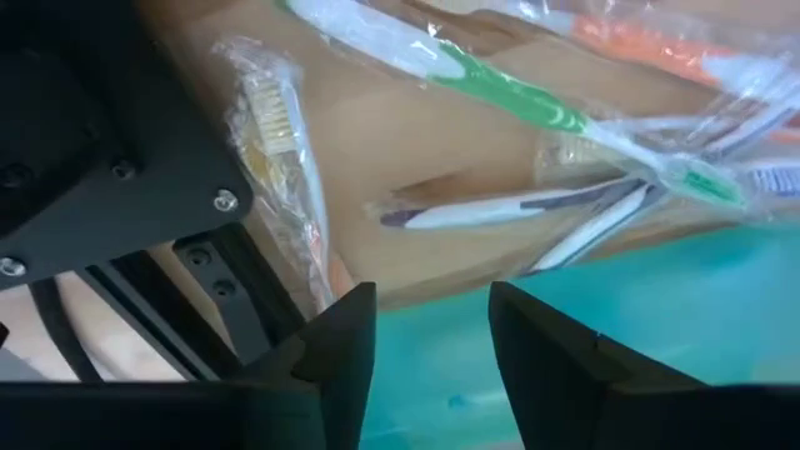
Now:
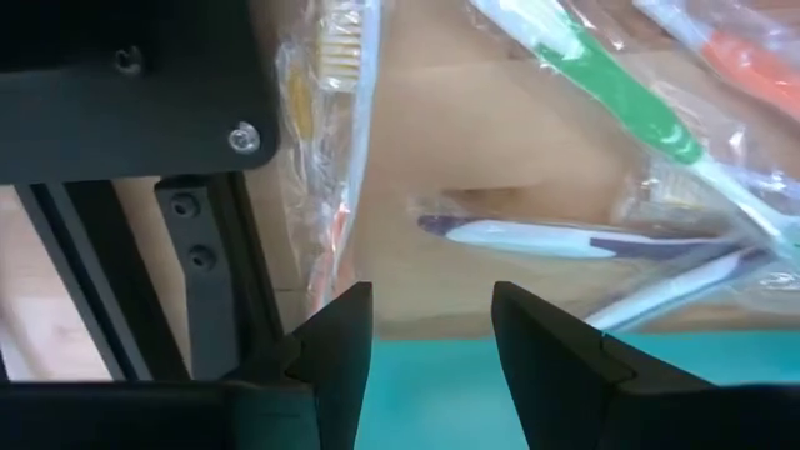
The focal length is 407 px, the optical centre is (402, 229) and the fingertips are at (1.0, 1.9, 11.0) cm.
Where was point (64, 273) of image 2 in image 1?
[127, 317]
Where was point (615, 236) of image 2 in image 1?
[540, 196]
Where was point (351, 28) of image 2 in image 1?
[277, 107]
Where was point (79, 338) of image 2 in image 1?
[153, 357]
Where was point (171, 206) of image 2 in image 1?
[189, 260]
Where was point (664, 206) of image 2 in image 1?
[572, 166]
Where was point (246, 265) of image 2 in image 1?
[259, 284]
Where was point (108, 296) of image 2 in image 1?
[164, 326]
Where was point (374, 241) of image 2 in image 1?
[351, 242]
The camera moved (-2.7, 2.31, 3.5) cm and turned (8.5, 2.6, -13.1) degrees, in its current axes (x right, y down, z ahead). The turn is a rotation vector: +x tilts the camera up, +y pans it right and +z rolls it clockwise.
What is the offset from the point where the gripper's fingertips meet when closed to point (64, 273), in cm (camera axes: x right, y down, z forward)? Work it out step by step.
Match in image 1: (127, 317)
Lens distortion: small
Corrected for the turn = (127, 317) rotated by (-8.5, -2.6, 13.1) degrees = (69, 314)
Disparity in y = 314 − 273 = 41 px
Pixels from centre = 314 − 229 = 85 px
Depth = (focal length × move down − pixels from centre × move ahead) ÷ disparity = (407 × 2.31 − 85 × 3.5) ÷ 41 = (940.17 − 297.5) ÷ 41 = 642.67 ÷ 41 = 15.7 cm
Right of the camera ≈ -13.3 cm
Down from the camera ≈ 1.7 cm
From the fingertips = (right, down, depth) − fingertips = (-13.3, 1.7, 15.7) − (1.0, 1.9, 11.0) = (-14.3, -0.2, 4.7) cm
Is that point where the fingertips would close? no
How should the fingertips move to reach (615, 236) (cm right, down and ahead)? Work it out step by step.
Match in image 1: (540, 196)
Lens distortion: small
Corrected for the turn = (540, 196) rotated by (-8.5, -2.6, 13.1) degrees = (517, 286)
Disparity in x = 517 − 615 = -98 px
Pixels from centre = 517 − 402 = 115 px
Depth = (focal length × move right − pixels from centre × move ahead) ÷ disparity = (407 × (-2.7) − 115 × 3.5) ÷ (-98) = (-1098.9 − 402.5) ÷ (-98) = -1501.4 ÷ (-98) = 15.3 cm
Right of the camera = (x − centre x) × depth ÷ focal length = (615 − 402) × 15.3 ÷ 407 = 8.0 cm
Down from the camera = (y − centre y) × depth ÷ focal length = (236 − 229) × 15.3 ÷ 407 = 0.3 cm
From the fingertips = (right, down, depth) − fingertips = (8.0, 0.3, 15.3) − (1.0, 1.9, 11.0) = (7.0, -1.6, 4.3) cm
Is that point where the fingertips would close? no
